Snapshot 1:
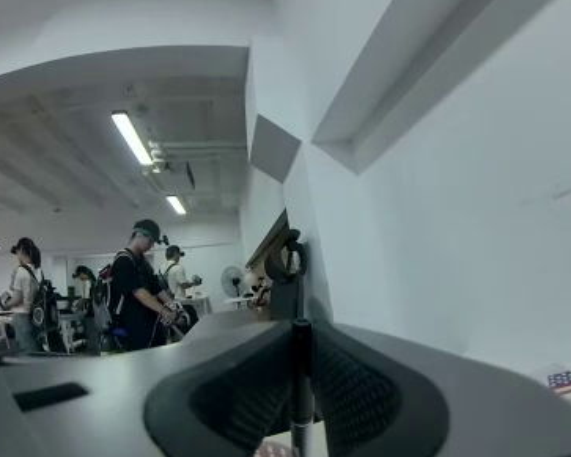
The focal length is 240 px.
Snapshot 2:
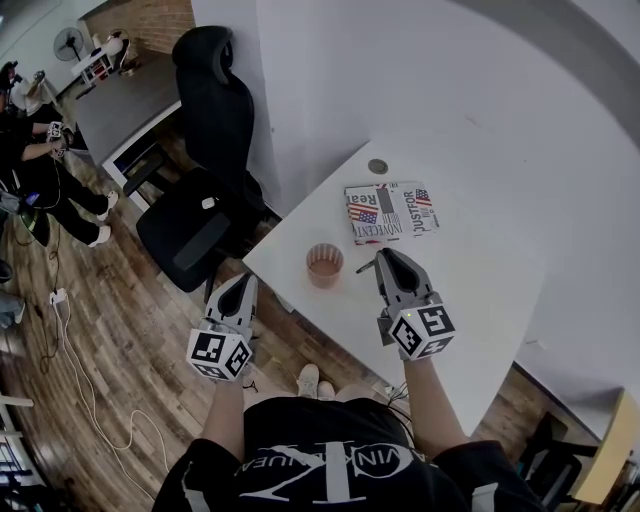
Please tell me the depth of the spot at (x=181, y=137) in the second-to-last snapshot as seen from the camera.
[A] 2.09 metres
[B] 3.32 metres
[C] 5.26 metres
B

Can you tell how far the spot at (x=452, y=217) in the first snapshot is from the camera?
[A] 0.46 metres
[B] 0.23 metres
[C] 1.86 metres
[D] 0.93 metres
A

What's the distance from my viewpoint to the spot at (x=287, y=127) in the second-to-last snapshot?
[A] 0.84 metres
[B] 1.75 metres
A

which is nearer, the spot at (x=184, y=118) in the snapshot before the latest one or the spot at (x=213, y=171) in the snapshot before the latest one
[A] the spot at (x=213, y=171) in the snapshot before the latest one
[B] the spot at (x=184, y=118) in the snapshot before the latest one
B

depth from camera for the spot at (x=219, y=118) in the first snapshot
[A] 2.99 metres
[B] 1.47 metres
A

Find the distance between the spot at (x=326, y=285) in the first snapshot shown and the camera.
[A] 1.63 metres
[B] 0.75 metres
B

